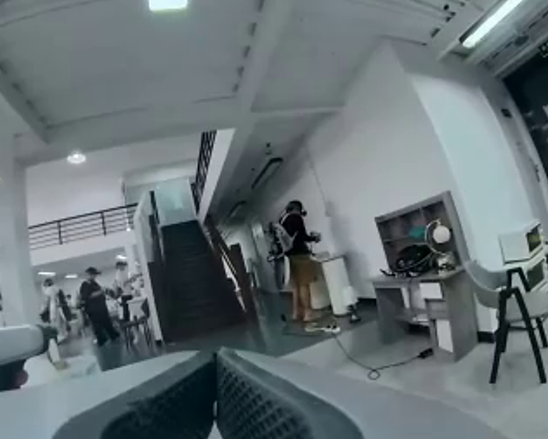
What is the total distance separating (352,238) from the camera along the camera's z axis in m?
3.764

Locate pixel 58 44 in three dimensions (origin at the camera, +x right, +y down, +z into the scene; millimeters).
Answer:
(-1531, -1357, 1321)

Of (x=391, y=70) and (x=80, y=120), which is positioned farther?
(x=391, y=70)

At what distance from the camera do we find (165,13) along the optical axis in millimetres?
1532

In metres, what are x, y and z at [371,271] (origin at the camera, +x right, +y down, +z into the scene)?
(1.317, 0.680, 3.495)

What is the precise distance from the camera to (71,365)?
1.571m

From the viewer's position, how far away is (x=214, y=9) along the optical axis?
1667 millimetres

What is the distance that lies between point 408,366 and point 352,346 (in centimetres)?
65.1

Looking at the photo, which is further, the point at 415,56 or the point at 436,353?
the point at 415,56

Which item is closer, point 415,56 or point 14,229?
point 14,229

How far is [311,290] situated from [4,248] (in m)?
3.884

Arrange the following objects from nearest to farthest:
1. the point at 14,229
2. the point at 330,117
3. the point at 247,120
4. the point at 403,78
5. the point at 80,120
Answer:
the point at 14,229 < the point at 80,120 < the point at 403,78 < the point at 247,120 < the point at 330,117

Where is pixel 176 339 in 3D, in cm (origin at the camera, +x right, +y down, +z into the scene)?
(-167.6, 216.0, 419.6)

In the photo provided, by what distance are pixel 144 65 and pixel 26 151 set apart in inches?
62.55

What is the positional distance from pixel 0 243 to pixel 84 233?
371.4cm

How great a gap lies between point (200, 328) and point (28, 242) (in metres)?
3.413

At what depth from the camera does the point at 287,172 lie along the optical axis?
520.8cm

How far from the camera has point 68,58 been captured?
4.856 feet

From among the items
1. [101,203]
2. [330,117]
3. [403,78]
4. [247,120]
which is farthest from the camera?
[101,203]

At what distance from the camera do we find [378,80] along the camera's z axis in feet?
9.058

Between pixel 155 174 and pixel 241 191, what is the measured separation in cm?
205.5

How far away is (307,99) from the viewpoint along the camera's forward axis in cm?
329.4

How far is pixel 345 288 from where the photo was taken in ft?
10.532
